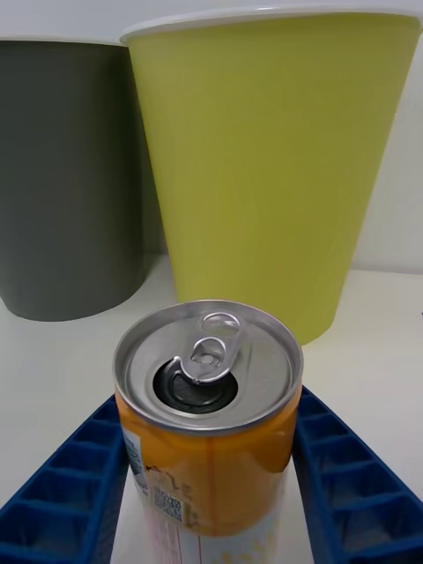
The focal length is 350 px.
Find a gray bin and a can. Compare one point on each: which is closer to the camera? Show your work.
Gray bin: pixel (70, 182), depth ≈ 27.0 cm
Can: pixel (224, 482), depth ≈ 9.3 cm
Depths: 9.3 < 27.0
Closer: can
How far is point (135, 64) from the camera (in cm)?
21.7
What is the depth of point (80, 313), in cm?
34.1
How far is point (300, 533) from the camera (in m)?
0.173
